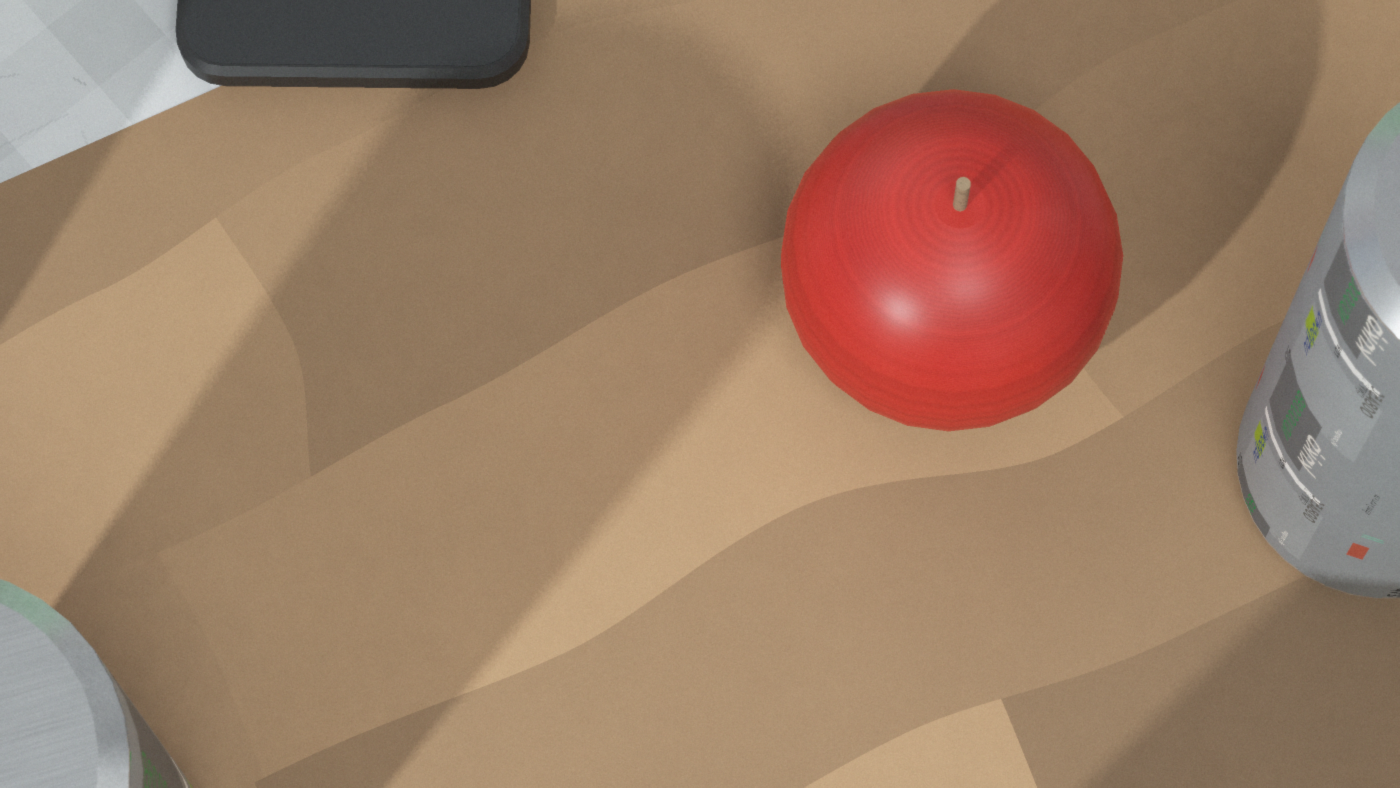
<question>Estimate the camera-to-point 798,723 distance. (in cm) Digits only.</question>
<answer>66.1</answer>
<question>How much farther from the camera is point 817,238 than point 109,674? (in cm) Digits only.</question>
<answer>9.1</answer>
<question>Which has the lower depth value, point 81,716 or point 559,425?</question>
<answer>point 81,716</answer>
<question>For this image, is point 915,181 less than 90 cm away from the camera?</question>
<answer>yes</answer>
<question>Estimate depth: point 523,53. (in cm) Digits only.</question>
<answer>69.7</answer>
